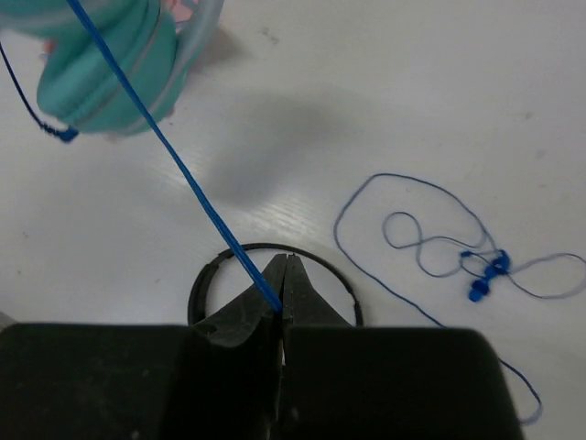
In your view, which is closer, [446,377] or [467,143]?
[446,377]

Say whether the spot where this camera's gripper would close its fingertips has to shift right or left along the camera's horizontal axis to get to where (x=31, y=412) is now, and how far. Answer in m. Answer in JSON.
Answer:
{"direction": "left", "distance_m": 0.016}

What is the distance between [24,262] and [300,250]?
30.2cm

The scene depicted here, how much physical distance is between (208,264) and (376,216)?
16.2cm

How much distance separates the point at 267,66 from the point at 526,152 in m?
0.260

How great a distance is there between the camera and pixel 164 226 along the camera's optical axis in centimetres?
36.3

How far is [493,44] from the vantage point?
1.102 feet

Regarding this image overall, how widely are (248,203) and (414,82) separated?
198 mm

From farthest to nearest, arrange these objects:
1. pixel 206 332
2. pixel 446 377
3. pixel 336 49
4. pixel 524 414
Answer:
pixel 336 49 > pixel 524 414 > pixel 206 332 > pixel 446 377

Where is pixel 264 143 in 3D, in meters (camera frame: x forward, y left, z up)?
(0.357, 0.037, 0.073)

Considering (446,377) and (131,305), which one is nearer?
(446,377)

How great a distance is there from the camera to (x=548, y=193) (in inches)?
12.39

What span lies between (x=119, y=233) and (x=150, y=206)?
0.043 m

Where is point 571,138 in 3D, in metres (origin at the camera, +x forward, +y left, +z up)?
(0.317, -0.241, 0.070)

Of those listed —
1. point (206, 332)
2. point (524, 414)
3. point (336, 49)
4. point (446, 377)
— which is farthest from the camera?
point (336, 49)

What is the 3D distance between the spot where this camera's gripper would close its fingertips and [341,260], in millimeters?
191

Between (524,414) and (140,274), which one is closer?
(524,414)

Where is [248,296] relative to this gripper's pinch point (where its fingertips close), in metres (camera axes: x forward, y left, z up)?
(-0.051, 0.009, -0.003)

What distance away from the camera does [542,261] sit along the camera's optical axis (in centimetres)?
30.9

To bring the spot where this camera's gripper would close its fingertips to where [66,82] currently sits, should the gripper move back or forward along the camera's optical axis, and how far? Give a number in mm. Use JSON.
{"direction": "forward", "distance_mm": 25}

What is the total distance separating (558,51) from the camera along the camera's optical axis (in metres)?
0.327

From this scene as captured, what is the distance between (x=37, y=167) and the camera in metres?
0.392

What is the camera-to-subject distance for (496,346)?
12.08 inches

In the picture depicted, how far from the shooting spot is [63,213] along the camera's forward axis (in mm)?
381

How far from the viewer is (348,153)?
344 mm

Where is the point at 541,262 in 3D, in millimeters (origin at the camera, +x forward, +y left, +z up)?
(309, -209, -39)

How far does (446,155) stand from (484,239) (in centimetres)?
8.3
